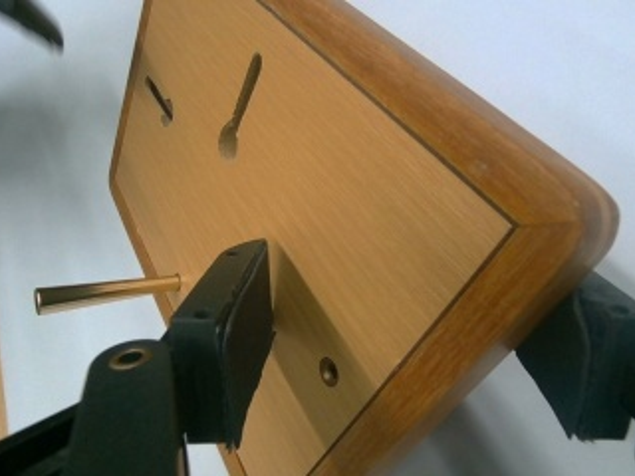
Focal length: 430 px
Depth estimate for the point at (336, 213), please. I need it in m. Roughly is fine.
Roughly 0.08m.

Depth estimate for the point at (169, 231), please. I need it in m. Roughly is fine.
Roughly 0.16m.

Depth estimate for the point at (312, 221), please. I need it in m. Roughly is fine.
Roughly 0.09m.

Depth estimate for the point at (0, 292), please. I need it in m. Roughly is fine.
Roughly 0.22m.

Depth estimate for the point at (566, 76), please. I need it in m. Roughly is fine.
Roughly 0.17m.

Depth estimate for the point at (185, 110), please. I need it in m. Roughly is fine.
Roughly 0.14m.

